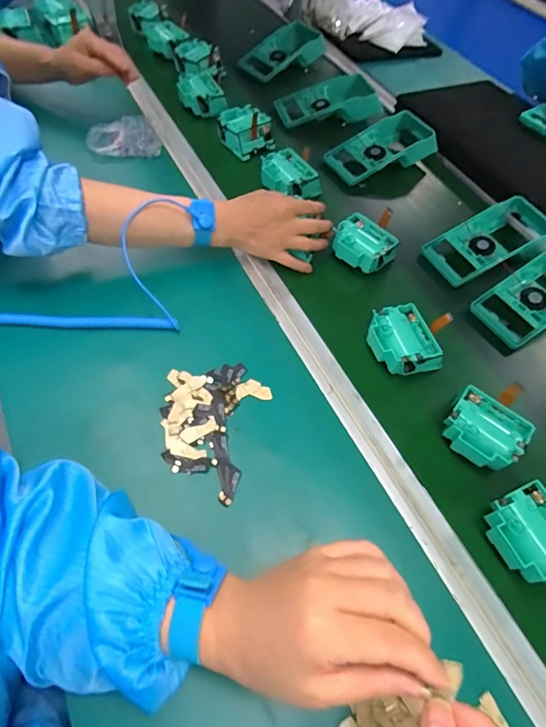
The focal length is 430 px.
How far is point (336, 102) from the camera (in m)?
0.75
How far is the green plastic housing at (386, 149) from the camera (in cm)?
71.2
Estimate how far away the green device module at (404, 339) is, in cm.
49.2
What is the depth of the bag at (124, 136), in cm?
65.2
